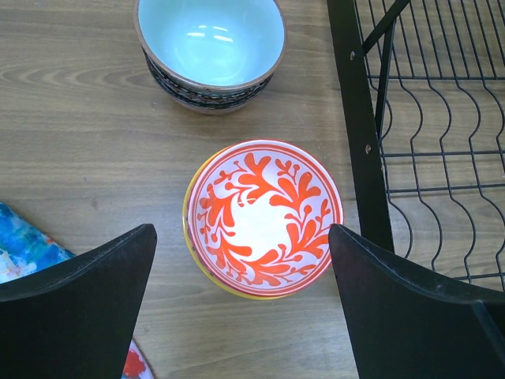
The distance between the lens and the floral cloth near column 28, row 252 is 9.7 inches.
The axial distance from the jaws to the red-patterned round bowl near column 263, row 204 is 3.3 inches.
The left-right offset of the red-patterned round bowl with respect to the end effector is 0.6 inches right.
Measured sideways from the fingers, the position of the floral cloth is 6.9 inches left.
